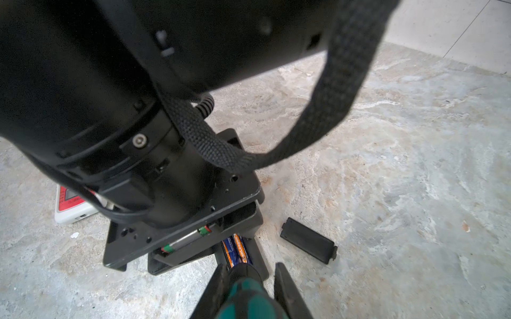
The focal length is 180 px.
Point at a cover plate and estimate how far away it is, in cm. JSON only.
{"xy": [308, 247], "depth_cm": 19.1}
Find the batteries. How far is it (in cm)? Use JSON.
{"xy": [237, 250], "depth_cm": 18.2}
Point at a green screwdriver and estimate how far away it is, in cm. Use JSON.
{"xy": [243, 276], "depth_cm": 7.8}
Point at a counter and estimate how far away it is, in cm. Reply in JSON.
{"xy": [414, 165], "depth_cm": 23.2}
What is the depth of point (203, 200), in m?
0.10
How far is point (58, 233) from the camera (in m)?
0.22
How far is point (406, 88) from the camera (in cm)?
29.8
